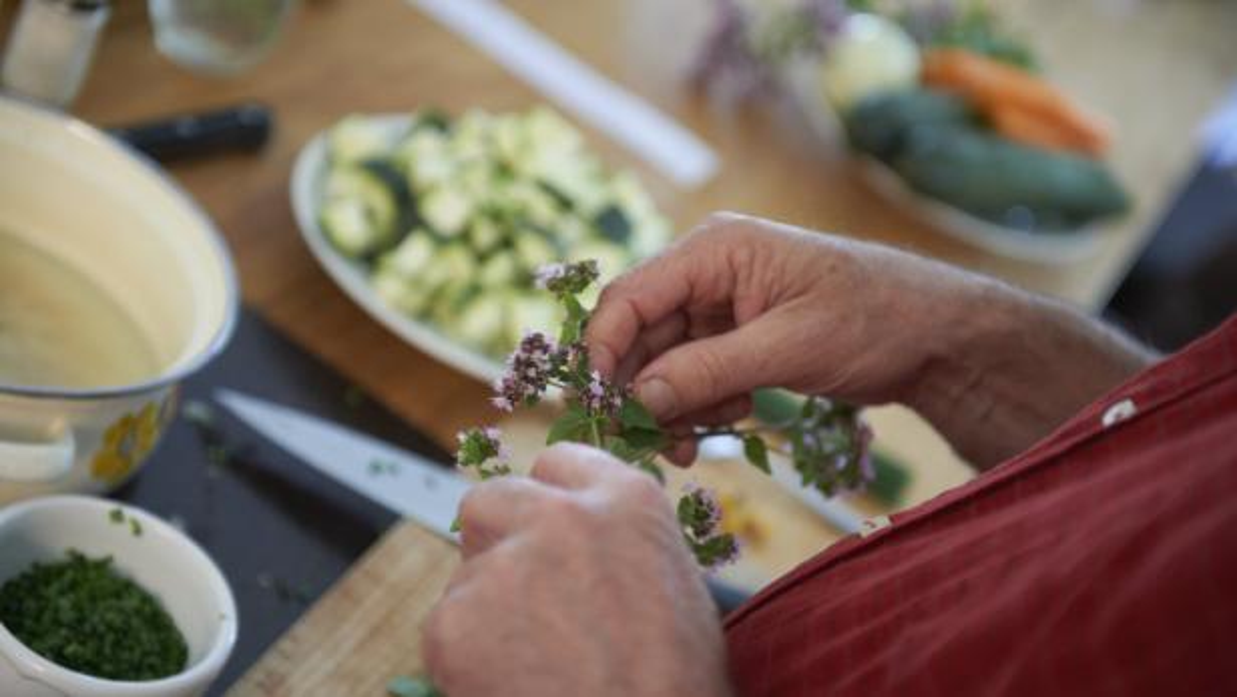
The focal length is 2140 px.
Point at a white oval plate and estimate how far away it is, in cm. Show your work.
Pixel: (934, 207)
Endpoints: (782, 79), (1079, 260)
Span in pixels = sqrt((1079 - 782)^2 + (260 - 79)^2) = 348 px
Actual span: about 21.7 cm
Distance from the camera = focal length * actual span / span in pixels = 2140 * 21.7 / 348 = 133.4 cm
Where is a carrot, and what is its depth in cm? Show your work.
Pixel: (1017, 101)
Endpoints: (924, 57), (1107, 145)
Span in pixels = sqrt((1107 - 924)^2 + (145 - 57)^2) = 203 px
Actual span: about 13.0 cm
Distance from the camera = focal length * actual span / span in pixels = 2140 * 13.0 / 203 = 137.0 cm
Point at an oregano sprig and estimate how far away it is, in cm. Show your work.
Pixel: (641, 434)
Endpoints: (505, 374), (870, 479)
Span in pixels = sqrt((870 - 505)^2 + (479 - 374)^2) = 380 px
Actual span: about 13.2 cm
Distance from the camera = focal length * actual span / span in pixels = 2140 * 13.2 / 380 = 74.3 cm
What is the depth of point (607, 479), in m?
0.67
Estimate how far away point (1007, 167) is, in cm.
130.5
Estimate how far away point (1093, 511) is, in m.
0.67
